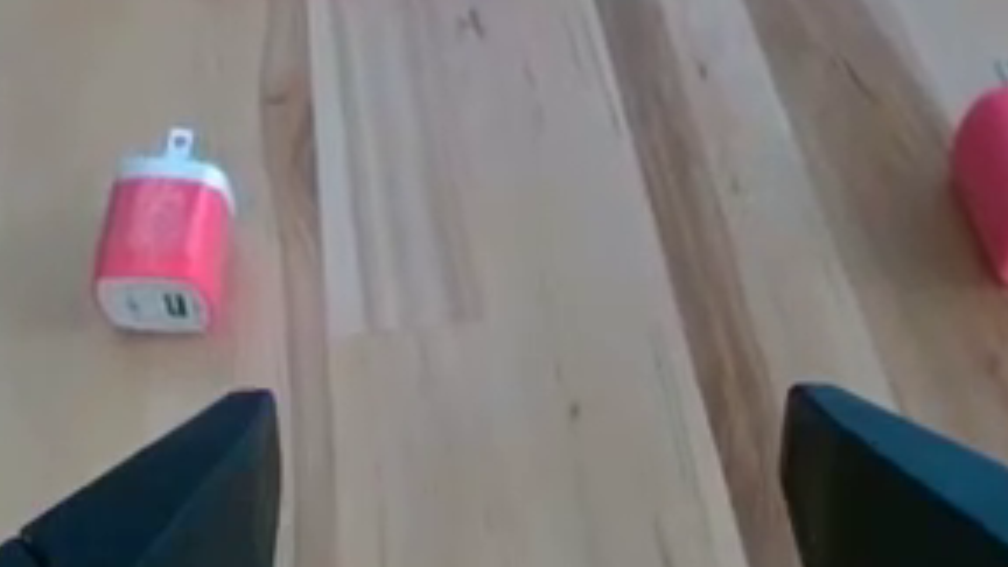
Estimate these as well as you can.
If the hand sits mid-frame, which side of it, left or right, has more room to spare because of the red charger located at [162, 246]? Answer: Right
Someone directly in front of the camera, looking back at it, wants to face the red charger. Should they turn left or right? Answer: Right
